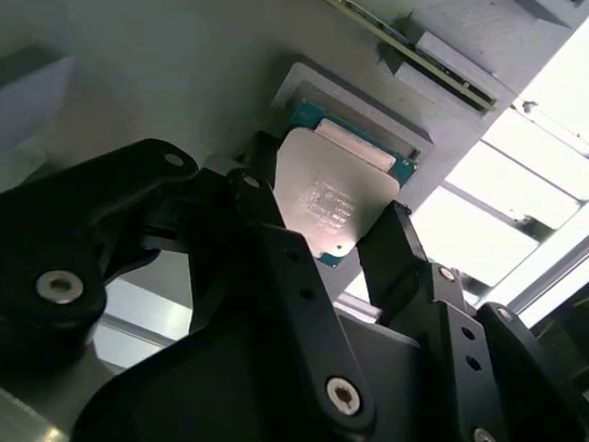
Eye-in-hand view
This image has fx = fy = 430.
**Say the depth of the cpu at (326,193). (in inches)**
5.6 inches

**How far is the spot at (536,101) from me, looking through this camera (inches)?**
6.2 inches

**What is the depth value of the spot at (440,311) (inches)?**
3.8 inches

